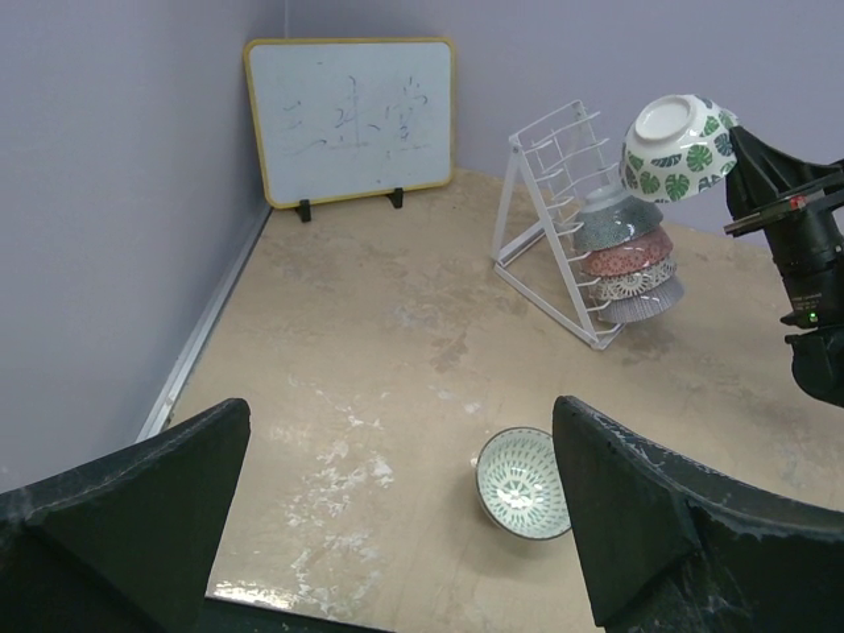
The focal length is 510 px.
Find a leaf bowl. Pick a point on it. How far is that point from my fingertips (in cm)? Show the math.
Where the fingertips would meet: at (400, 407), depth ≈ 14.8 cm
Leaf bowl: at (678, 152), depth ≈ 47.9 cm
Forward = object depth − fingertip depth = 47.9 − 14.8 = 33.1 cm
Right of the fingertips ≈ 24.4 cm
Down from the fingertips ≈ -18.4 cm
Straight-line distance = √(forward² + right² + down²) = √(33.1² + 24.4² + (-18.4)²) = 45.1 cm
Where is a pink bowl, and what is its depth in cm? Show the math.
Position in the image: (649, 249)
Edge pixels: (587, 272), (670, 240)
Apparent span = √((670 − 587)² + (272 − 240)²) = 89 px
True span ≈ 10.9 cm
Depth = focal length × true span ÷ apparent span = 510 × 10.9 ÷ 89 = 62.5 cm
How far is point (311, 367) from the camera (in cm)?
61.6
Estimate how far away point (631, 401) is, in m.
0.677
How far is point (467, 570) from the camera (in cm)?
51.7
